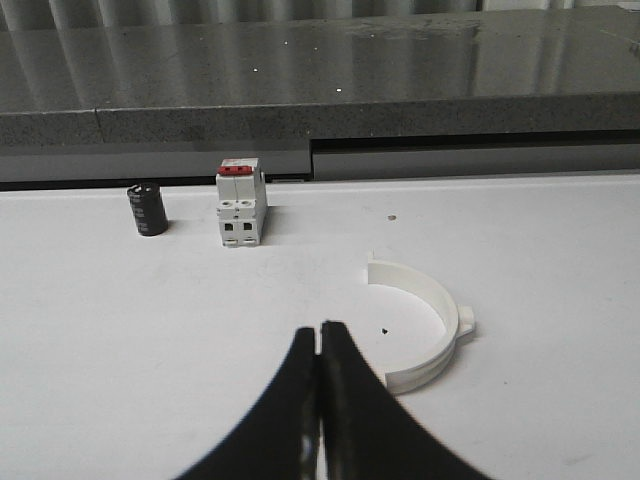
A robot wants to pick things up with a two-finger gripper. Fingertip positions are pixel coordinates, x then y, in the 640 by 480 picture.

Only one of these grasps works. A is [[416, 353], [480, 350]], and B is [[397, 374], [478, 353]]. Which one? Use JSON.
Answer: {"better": "A", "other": "finger_hits_object"}

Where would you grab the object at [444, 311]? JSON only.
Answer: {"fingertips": [[421, 312], [480, 309]]}

